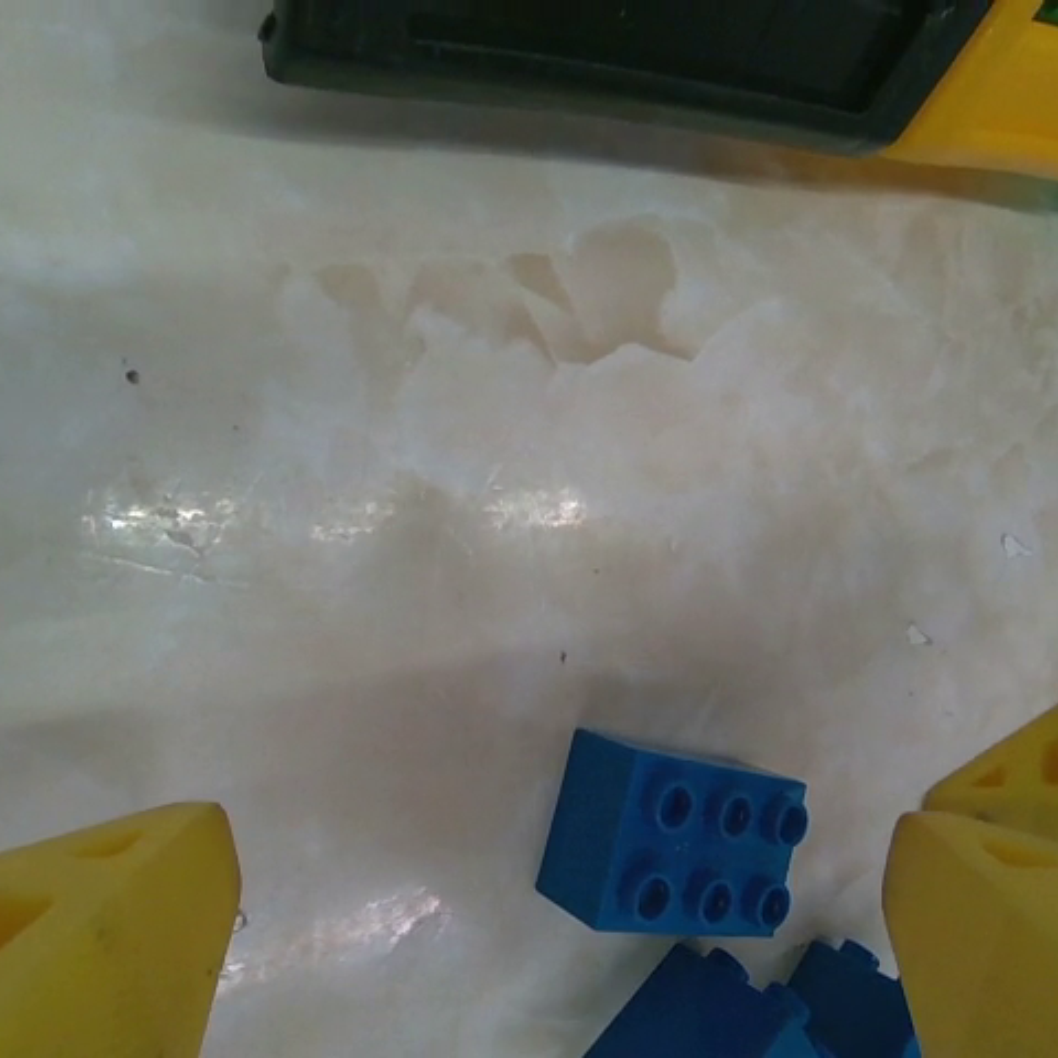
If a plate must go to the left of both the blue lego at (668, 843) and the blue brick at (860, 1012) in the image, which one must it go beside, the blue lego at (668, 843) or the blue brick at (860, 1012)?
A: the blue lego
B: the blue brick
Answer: A
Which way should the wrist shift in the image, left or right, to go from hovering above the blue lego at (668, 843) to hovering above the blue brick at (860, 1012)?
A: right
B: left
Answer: A
